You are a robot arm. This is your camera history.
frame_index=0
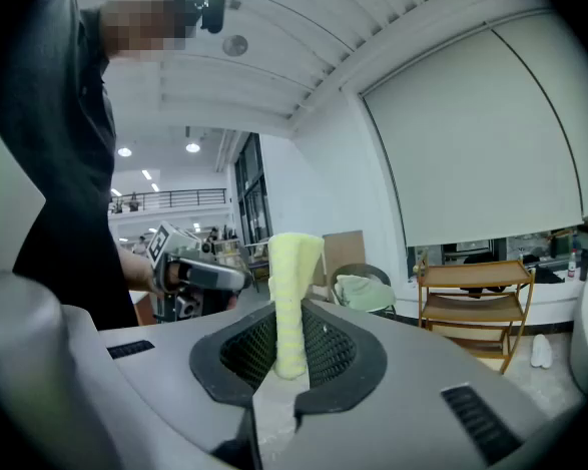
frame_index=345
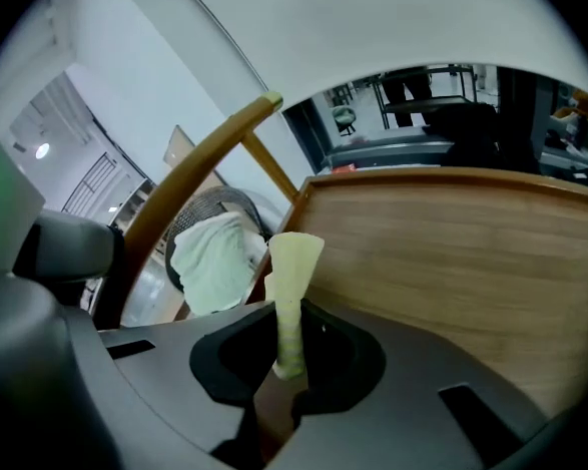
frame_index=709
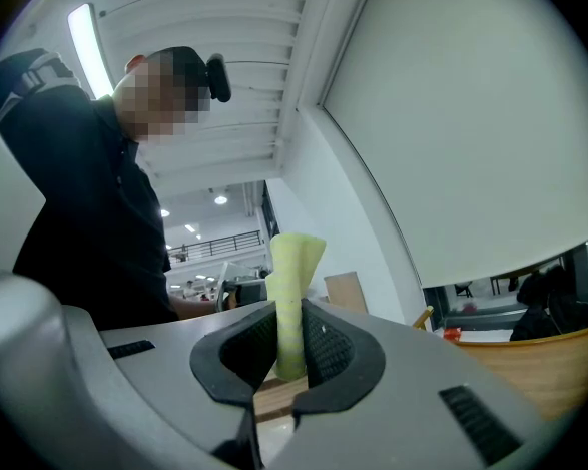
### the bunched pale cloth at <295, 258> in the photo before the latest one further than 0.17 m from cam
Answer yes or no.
no

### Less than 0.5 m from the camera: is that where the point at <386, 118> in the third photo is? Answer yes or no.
no

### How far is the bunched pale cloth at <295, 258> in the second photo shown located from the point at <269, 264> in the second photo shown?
It's about 0.06 m.

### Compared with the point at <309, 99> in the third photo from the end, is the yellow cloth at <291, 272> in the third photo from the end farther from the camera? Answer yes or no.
no

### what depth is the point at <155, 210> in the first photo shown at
About 4.83 m.

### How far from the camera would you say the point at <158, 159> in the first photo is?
Close to 4.09 m.

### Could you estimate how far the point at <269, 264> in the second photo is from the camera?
I'd say 0.16 m.

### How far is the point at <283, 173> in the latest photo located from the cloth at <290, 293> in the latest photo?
Estimated: 2.33 m.

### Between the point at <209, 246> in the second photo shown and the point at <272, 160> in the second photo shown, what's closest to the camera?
The point at <272, 160> in the second photo shown is nearer.

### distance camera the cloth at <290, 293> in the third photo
It's roughly 0.10 m from the lens.

